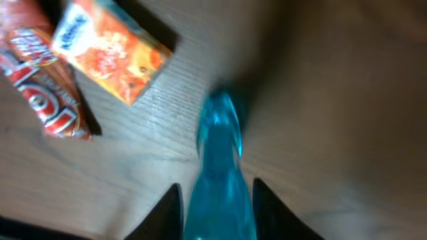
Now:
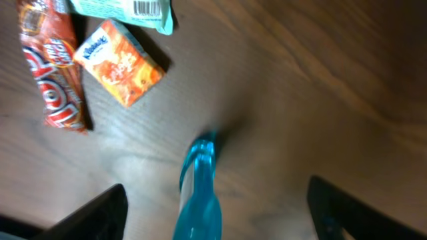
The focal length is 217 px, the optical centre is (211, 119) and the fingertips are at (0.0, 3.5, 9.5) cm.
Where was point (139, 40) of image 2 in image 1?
[130, 12]
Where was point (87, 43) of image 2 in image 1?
[62, 28]
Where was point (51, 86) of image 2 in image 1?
[36, 91]
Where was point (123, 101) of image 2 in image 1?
[122, 97]
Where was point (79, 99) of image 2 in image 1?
[75, 101]
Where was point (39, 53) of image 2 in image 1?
[9, 52]
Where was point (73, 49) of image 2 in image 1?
[50, 39]
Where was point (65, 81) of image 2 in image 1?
[53, 82]
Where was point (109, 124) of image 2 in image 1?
[118, 126]
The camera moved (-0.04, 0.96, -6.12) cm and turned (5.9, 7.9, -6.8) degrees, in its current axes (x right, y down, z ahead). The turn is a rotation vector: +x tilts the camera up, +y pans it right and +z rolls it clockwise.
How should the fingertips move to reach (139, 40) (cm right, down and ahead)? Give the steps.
Match in image 1: (130, 12)
Lens distortion: small
Corrected for the turn = (130, 12) rotated by (-5.9, -7.9, 6.8) degrees = (111, 23)
Parallax in x = 111 - 139 = -28 px
Pixels from centre = 111 - 211 = -100 px
Depth = (focal length * move right - pixels from centre * move ahead) / parallax = (217 * (-0.04) - (-100) * (-6.12)) / (-28) = (-8.68 - 612) / (-28) = -620.68 / (-28) = 22.2 cm
Right of the camera = (x - centre x) * depth / focal length = (139 - 211) * 22.2 / 217 = -7.4 cm
Down from the camera = (y - centre y) * depth / focal length = (40 - 119) * 22.2 / 217 = -8.1 cm
Offset = (right, down, depth) - fingertips = (-7.4, -8.1, 22.2) - (0.0, 3.5, 9.5) = (-7.4, -11.6, 12.7) cm
Between the fingers? no
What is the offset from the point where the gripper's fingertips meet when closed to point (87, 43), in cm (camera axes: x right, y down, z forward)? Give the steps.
Match in image 1: (62, 28)
Lens distortion: small
Corrected for the turn = (62, 28) rotated by (-5.9, -7.9, 6.8) degrees = (33, 25)
Parallax in x = 33 - 87 = -54 px
Pixels from centre = 33 - 211 = -178 px
Depth = (focal length * move right - pixels from centre * move ahead) / parallax = (217 * (-0.04) - (-178) * (-6.12)) / (-54) = (-8.68 - 1089.36) / (-54) = -1098.04 / (-54) = 20.3 cm
Right of the camera ~ -11.7 cm
Down from the camera ~ -7.2 cm
Offset = (right, down, depth) - fingertips = (-11.7, -7.2, 20.3) - (0.0, 3.5, 9.5) = (-11.7, -10.7, 10.8) cm
Between the fingers? no
